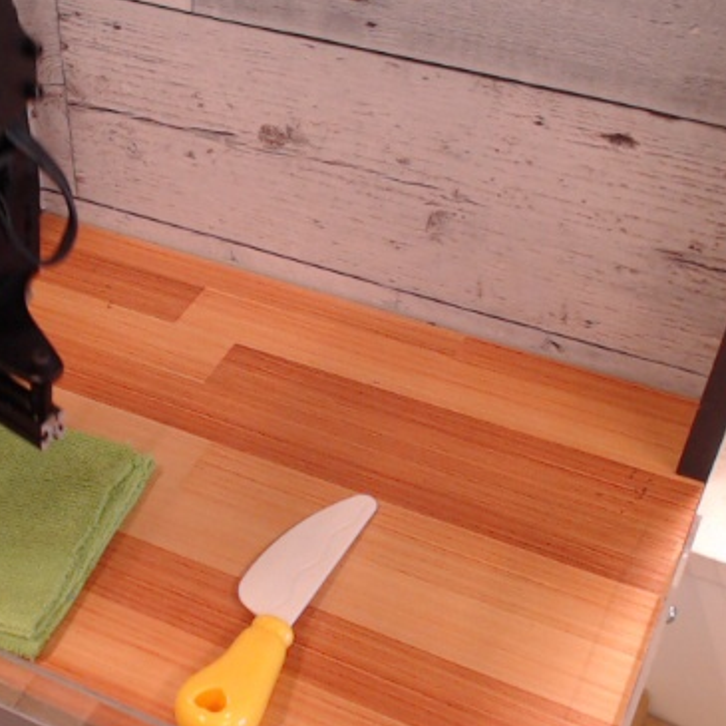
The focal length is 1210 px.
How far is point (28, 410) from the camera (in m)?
0.35
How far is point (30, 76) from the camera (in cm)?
32.3
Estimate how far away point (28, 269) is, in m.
0.37
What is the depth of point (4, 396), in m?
0.35
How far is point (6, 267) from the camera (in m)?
0.36
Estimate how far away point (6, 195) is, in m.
0.34
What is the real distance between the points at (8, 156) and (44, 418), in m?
0.07
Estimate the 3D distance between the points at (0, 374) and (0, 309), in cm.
2.0
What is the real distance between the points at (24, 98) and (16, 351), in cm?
6.8
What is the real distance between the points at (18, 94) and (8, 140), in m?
0.02
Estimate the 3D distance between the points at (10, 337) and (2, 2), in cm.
9.1
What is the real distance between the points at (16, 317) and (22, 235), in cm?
2.5
